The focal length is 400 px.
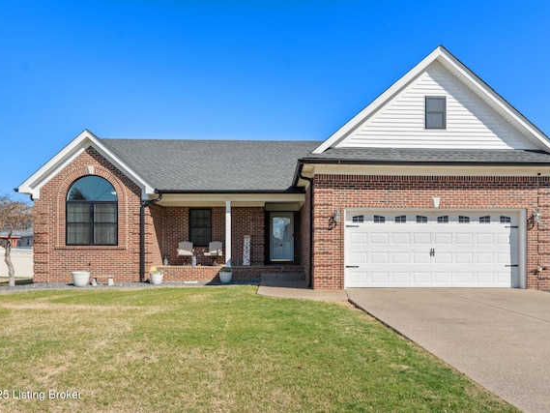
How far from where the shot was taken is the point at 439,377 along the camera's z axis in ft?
14.8

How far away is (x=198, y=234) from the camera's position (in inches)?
693

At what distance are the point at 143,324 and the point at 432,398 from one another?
5310 mm

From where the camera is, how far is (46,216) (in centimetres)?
1482

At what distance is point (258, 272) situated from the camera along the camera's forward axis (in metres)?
15.7

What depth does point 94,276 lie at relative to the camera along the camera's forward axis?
14.8m

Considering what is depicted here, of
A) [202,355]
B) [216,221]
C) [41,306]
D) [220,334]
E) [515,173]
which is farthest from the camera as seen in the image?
[216,221]

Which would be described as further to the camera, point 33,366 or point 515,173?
point 515,173

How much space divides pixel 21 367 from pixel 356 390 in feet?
13.8

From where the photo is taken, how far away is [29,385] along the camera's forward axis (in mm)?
4586

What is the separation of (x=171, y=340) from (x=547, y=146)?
39.6 ft

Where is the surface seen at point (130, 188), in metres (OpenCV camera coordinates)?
(-5.35, -0.68, 14.94)

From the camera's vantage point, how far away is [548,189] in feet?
38.9

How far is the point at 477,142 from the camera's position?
12.2m

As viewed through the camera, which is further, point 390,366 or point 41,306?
point 41,306

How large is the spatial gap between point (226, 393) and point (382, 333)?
327cm

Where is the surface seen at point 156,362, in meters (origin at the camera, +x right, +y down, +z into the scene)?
(-1.54, 2.02, 5.23)

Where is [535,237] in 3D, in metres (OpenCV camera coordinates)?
(7.73, 0.92, 11.80)

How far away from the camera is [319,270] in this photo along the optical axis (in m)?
11.6

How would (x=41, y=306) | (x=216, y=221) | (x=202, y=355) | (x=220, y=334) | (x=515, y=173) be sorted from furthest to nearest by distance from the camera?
(x=216, y=221), (x=515, y=173), (x=41, y=306), (x=220, y=334), (x=202, y=355)

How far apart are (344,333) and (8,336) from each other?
5.61 metres

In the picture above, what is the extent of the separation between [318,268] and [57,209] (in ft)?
32.5

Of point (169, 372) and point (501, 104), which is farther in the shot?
point (501, 104)
